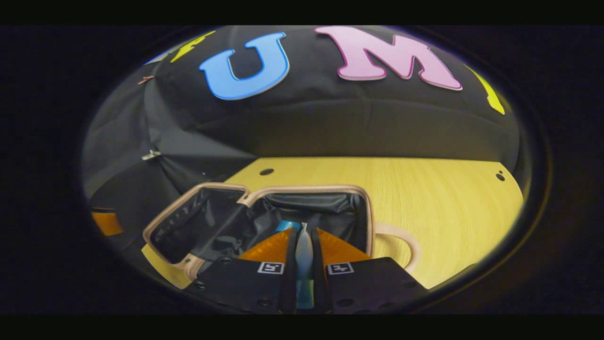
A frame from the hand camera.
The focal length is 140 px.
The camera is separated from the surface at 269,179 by 44.5 centimeters.
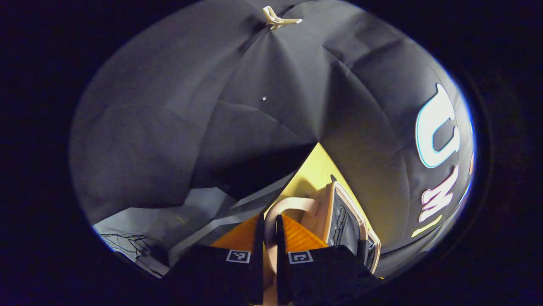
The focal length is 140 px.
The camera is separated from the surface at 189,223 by 60.8 centimeters.
